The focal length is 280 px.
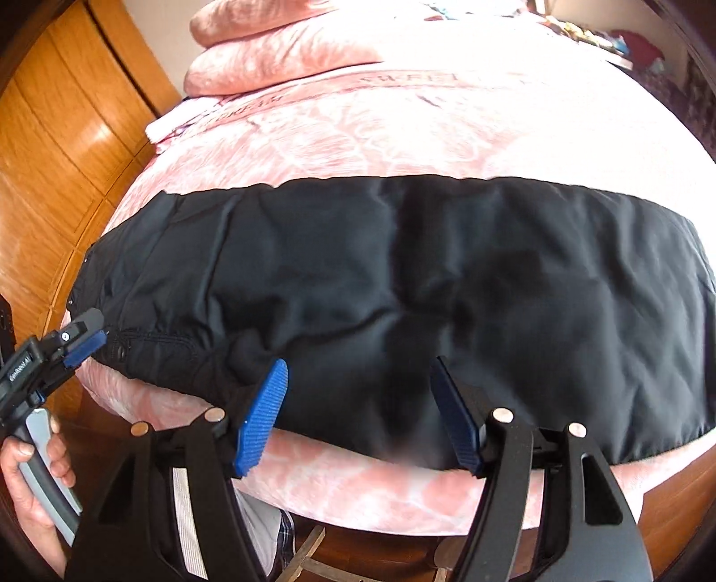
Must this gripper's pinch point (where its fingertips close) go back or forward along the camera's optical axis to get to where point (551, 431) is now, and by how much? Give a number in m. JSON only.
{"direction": "back", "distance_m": 0.063}

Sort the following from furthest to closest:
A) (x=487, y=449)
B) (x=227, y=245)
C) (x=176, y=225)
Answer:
1. (x=176, y=225)
2. (x=227, y=245)
3. (x=487, y=449)

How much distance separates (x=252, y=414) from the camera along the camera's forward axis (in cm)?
7.6

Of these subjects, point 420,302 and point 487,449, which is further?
point 420,302

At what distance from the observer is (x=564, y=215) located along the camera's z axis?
0.143m

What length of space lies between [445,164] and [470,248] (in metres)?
0.125

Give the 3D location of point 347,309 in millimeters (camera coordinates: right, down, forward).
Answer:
(-8, 9, 166)

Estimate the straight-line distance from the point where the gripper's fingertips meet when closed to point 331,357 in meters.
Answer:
0.030

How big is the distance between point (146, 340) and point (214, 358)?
9.4cm

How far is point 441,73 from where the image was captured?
14.00 inches

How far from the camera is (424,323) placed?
150mm

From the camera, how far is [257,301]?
176 mm

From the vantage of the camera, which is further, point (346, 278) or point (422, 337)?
point (346, 278)

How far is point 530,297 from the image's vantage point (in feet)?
0.430

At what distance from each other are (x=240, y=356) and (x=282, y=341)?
33 mm

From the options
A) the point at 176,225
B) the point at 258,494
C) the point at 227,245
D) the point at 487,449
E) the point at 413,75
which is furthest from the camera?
the point at 413,75

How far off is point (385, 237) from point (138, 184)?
0.776 metres

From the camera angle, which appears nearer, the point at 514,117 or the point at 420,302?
the point at 420,302

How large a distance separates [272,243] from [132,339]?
177 mm

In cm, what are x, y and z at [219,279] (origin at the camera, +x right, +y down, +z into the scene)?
(-10.6, -1.1, 18.8)

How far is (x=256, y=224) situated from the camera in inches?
7.88

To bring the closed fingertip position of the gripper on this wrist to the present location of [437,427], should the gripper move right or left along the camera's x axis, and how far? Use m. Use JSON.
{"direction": "right", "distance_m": 0.038}

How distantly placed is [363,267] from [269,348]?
8.0cm

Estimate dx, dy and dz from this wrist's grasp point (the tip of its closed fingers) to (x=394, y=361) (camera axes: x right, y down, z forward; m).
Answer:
(0.017, 0.000, 0.015)

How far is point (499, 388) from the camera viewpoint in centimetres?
12.0

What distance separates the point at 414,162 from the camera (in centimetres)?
24.5

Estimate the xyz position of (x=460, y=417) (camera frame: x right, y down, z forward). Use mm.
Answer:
(32, 39, 77)
